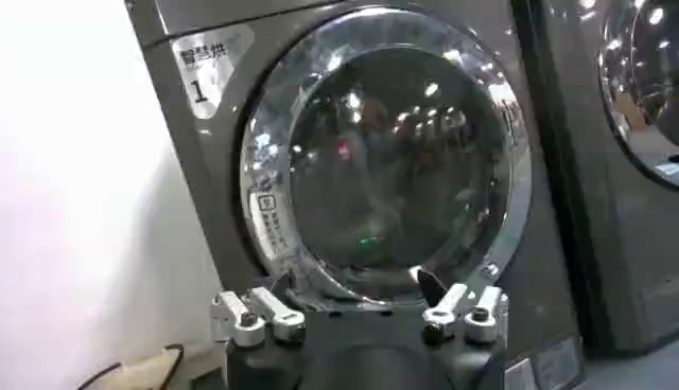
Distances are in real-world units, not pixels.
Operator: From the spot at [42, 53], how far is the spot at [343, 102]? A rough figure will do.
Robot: 110 cm
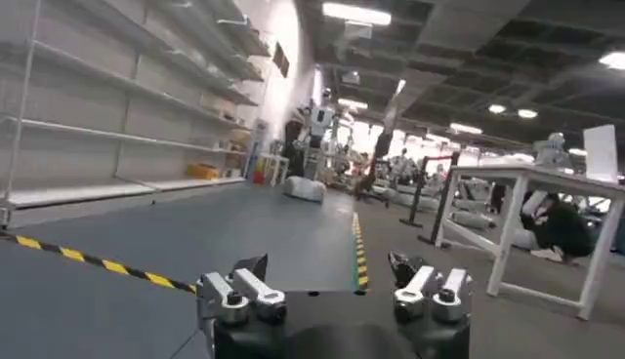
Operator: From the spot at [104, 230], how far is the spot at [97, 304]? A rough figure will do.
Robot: 76 cm
